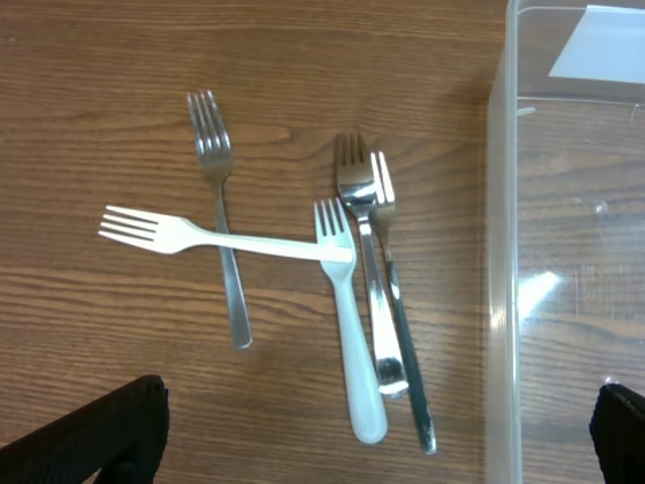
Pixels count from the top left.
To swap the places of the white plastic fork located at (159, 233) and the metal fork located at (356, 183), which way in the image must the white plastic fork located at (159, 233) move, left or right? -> Right
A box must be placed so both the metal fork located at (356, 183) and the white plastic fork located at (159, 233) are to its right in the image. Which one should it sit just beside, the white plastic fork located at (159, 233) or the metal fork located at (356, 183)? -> The white plastic fork
